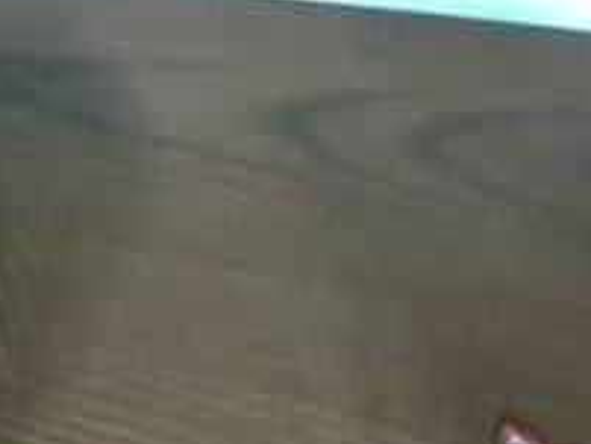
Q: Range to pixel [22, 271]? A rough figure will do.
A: 0.56 metres.
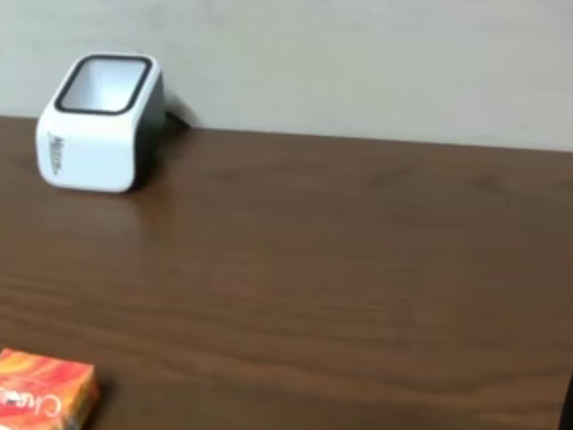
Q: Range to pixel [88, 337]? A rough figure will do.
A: 0.35 metres.
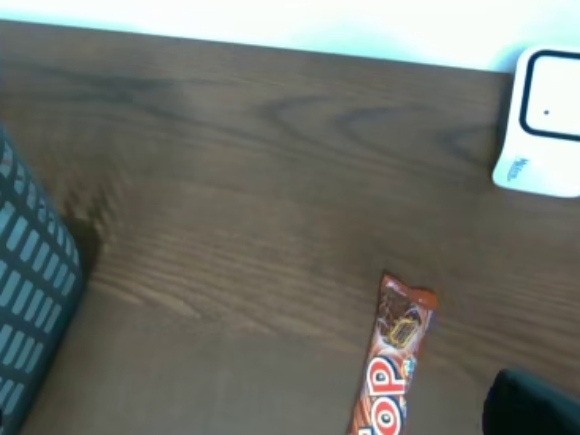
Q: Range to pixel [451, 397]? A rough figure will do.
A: 0.45 metres.
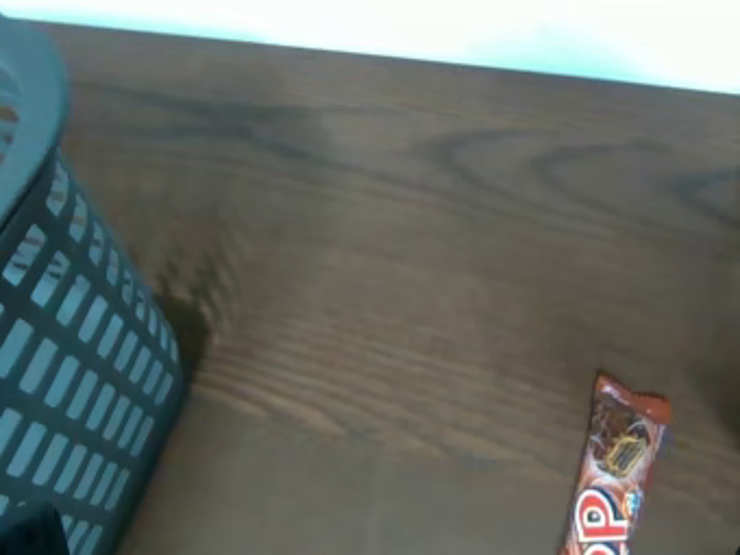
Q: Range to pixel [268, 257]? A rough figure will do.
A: 0.58 metres.
